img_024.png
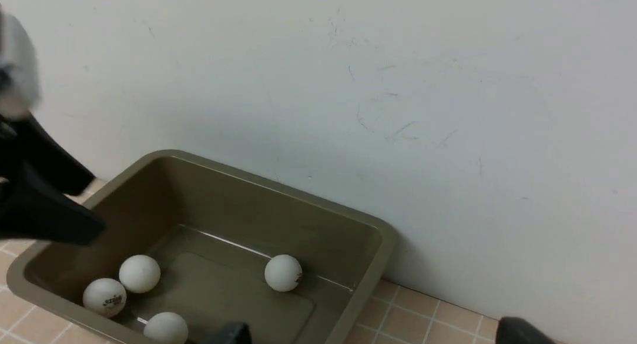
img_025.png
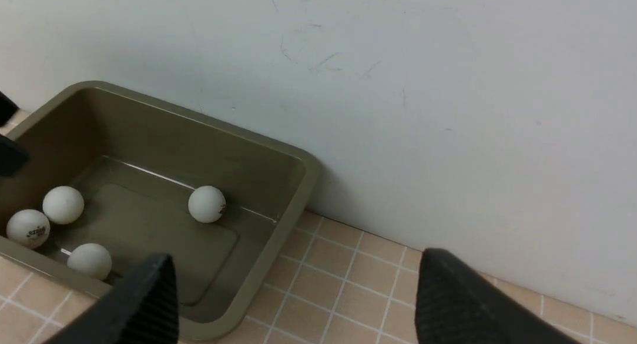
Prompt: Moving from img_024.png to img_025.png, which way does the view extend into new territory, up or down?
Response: down

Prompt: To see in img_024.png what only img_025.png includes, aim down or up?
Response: down

